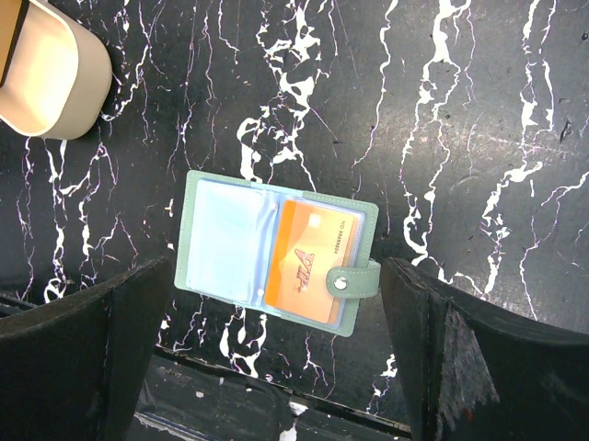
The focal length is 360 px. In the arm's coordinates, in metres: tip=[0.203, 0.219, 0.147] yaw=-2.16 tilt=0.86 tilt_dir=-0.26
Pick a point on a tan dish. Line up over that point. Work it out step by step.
Tan dish: at (53, 91)
Going straight down, the gripper lands at: (338, 234)
Offset right in the image ≈ -0.271 m
Offset up in the image ≈ 0.124 m
Image right, in the arm's axes = (cos(yaw), sin(yaw)) = (cos(-2.16), sin(-2.16)) = (-0.556, -0.831)
Image up, in the arm's axes = (-sin(yaw), cos(yaw)) = (0.831, -0.556)
Move = offset right · image right + offset up · image up = -0.271 · (-0.556, -0.831) + 0.124 · (0.831, -0.556) = (0.254, 0.156) m
Goal = tip + move = (0.203, 0.219) + (0.254, 0.156) = (0.457, 0.375) m
Distance to move = √(0.254² + 0.156²) = 0.298 m
Lined up before moving (within 0.02 m)? 0.298 ≥ 0.02, so no
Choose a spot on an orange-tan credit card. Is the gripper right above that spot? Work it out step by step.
Orange-tan credit card: at (314, 233)
Going straight down, the gripper lands at: (338, 234)
Offset right in the image ≈ -0.018 m
Offset up in the image ≈ 0.000 m
Image right, in the arm's axes = (cos(yaw), sin(yaw)) = (cos(-2.16), sin(-2.16)) = (-0.556, -0.831)
Image up, in the arm's axes = (-sin(yaw), cos(yaw)) = (0.831, -0.556)
Move = offset right · image right + offset up · image up = -0.018 · (-0.556, -0.831) + 0.000 · (0.831, -0.556) = (0.010, 0.015) m
Goal = tip + move = (0.203, 0.219) + (0.010, 0.015) = (0.213, 0.234) m
Distance to move = √(0.010² + 0.015²) = 0.018 m
Lined up (within 0.02 m)? 0.018 < 0.02, so yes
